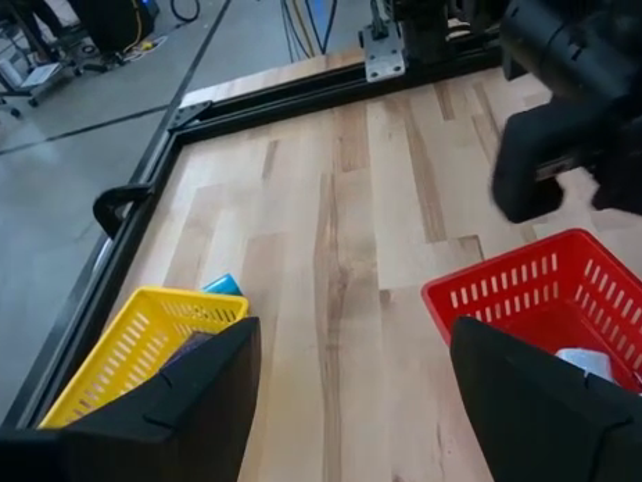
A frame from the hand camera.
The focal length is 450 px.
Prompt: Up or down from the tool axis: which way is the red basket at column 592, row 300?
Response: down

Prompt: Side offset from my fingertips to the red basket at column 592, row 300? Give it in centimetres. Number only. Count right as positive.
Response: 16.1

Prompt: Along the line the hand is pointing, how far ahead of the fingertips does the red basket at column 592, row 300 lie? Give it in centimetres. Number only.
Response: 15.7

